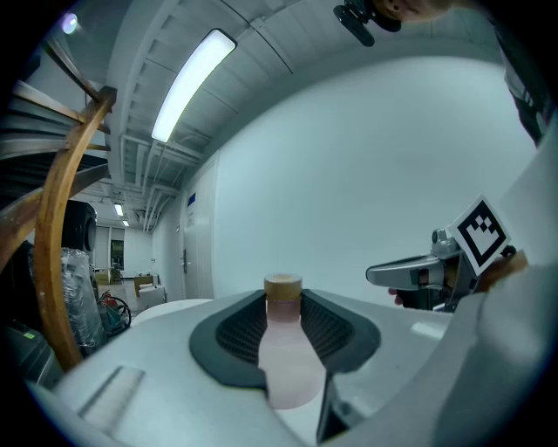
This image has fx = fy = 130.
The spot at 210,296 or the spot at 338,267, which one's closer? The spot at 338,267, I think.
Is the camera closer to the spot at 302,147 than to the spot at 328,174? No
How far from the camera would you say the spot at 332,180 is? The depth is 52.8 centimetres.
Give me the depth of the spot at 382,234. Roughly 40.4 centimetres.
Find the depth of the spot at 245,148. About 91.1 centimetres.
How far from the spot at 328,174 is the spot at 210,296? 128.6 centimetres
